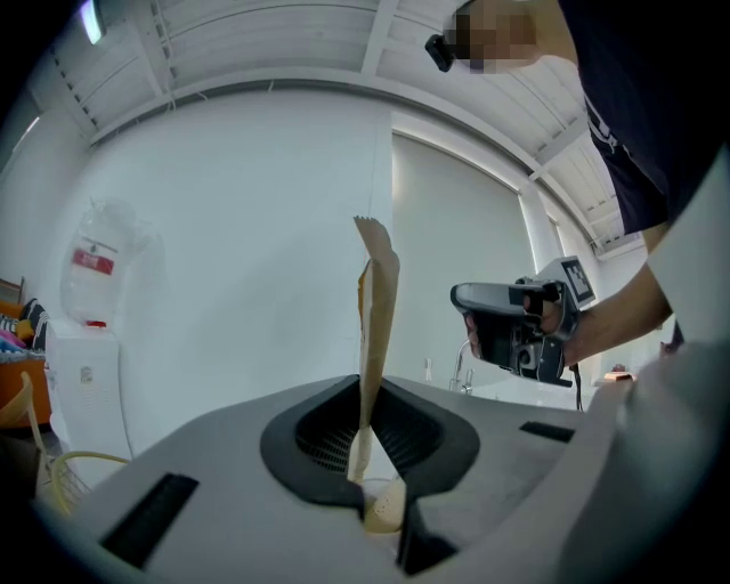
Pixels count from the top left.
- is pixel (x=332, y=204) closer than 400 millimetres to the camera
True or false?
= False.
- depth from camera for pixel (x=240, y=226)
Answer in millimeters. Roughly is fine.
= 543
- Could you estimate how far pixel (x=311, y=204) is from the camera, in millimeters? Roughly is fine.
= 620
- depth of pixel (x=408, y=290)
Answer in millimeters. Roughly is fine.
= 856
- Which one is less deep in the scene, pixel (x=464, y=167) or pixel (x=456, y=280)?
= pixel (x=456, y=280)
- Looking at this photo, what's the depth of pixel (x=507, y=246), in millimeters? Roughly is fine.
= 1157
